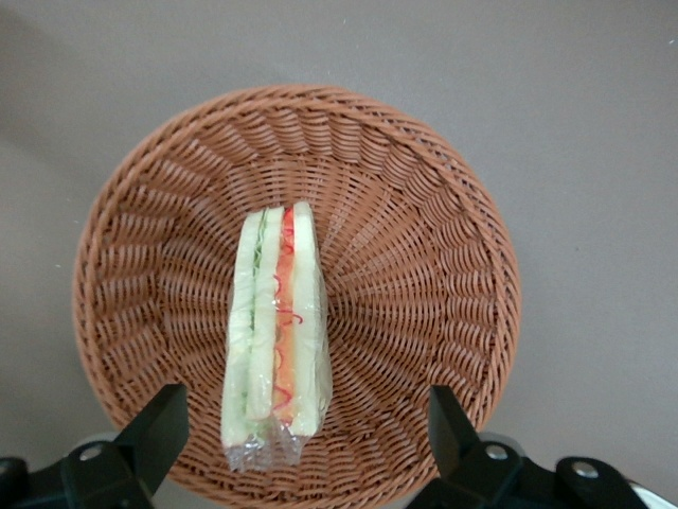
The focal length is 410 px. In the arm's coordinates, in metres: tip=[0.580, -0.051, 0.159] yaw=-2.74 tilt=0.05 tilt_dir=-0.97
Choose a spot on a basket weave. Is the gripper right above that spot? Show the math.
Basket weave: at (420, 267)
Going straight down, the gripper lands at: (320, 343)
Offset right in the image ≈ 0.070 m
Offset up in the image ≈ 0.029 m
Image right, in the arm's axes = (cos(yaw), sin(yaw)) = (cos(-2.74), sin(-2.74)) = (-0.920, -0.391)
Image up, in the arm's axes = (-sin(yaw), cos(yaw)) = (0.391, -0.920)
Move = offset right × image right + offset up × image up = 0.070 × (-0.920, -0.391) + 0.029 × (0.391, -0.920) = (-0.053, -0.054) m
New position = tip + move = (0.580, -0.051) + (-0.053, -0.054) = (0.527, -0.105) m
Distance to move = √((-0.053)² + (-0.054)²) = 0.076 m
Lined up (within 0.02 m)? 0.076 ≥ 0.02, so no
